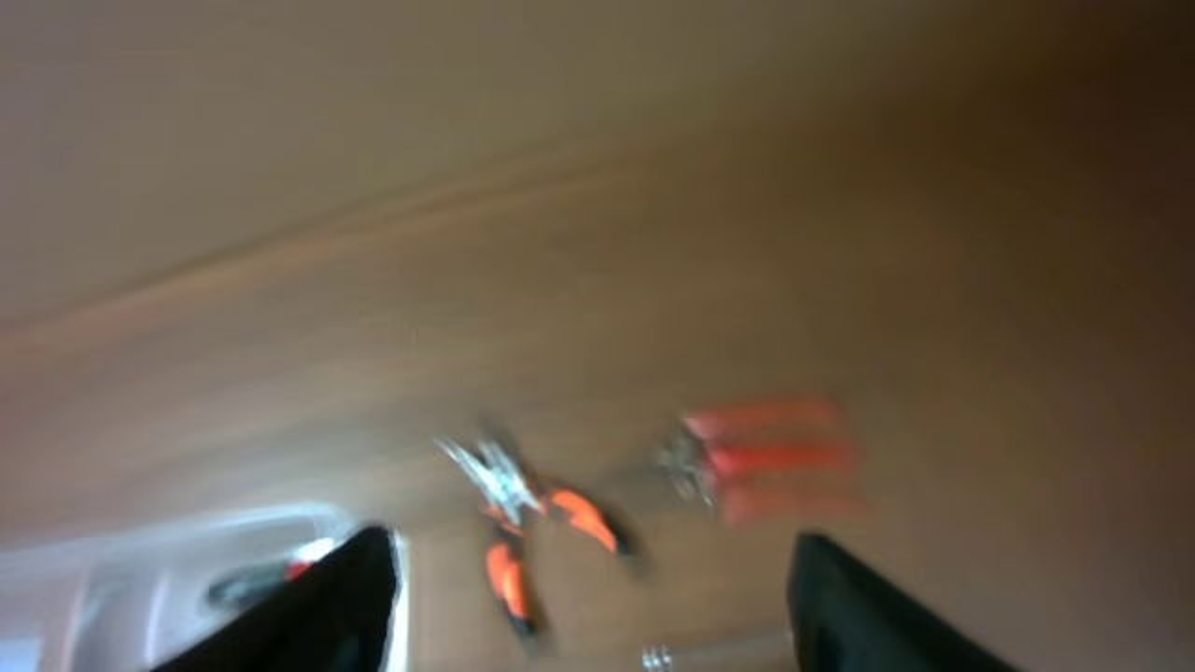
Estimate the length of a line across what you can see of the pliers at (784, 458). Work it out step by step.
Actual size ~ 12.7 cm
Endpoints: (666, 472), (852, 450)
Size in the image = sqrt((852 - 666)**2 + (472 - 450)**2) = 187 px
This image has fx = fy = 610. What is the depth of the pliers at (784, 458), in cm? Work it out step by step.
Distance from the camera = focal length * actual size / size in the image = 610 * 12.7 / 187 = 41.4 cm
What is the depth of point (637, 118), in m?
0.520
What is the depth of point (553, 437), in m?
0.458
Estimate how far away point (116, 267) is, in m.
0.563
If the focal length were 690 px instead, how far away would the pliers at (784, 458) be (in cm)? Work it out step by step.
Distance from the camera = focal length * actual size / size in the image = 690 * 12.7 / 187 = 46.9 cm
